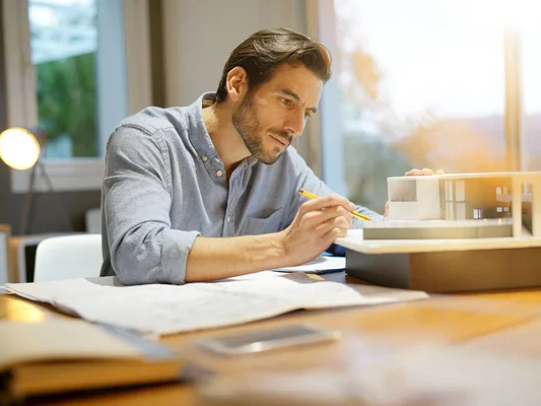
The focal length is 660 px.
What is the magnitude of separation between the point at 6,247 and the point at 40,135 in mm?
665

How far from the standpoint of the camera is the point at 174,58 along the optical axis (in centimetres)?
392

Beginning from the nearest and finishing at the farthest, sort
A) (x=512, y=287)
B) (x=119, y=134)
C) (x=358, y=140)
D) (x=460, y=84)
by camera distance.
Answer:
(x=512, y=287), (x=119, y=134), (x=460, y=84), (x=358, y=140)

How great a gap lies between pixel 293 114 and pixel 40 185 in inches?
95.5

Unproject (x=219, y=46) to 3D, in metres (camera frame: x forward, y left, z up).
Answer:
(3.46, 0.27, 0.83)

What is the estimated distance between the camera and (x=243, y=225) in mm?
1695

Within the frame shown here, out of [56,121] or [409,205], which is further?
[56,121]

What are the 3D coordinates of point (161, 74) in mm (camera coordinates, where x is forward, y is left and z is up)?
(4019, 666, 787)

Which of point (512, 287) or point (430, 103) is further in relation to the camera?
point (430, 103)

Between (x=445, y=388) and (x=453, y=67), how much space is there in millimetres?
2059

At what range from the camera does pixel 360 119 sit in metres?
2.89

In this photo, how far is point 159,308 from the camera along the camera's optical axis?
0.95m

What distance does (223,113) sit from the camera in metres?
1.76

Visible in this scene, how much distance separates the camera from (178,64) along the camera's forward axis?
3.87 meters

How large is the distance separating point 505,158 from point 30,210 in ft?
8.30

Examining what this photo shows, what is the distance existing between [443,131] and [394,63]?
1.22 feet

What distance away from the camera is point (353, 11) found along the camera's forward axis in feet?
9.43

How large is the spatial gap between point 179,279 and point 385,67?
182 cm

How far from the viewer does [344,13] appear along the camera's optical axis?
292 centimetres

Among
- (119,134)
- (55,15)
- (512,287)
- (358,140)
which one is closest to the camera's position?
(512,287)

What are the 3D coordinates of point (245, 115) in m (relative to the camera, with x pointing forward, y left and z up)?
(1.69, 0.07, 0.23)

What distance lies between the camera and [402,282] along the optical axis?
3.64ft

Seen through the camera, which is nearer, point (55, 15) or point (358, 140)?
point (358, 140)
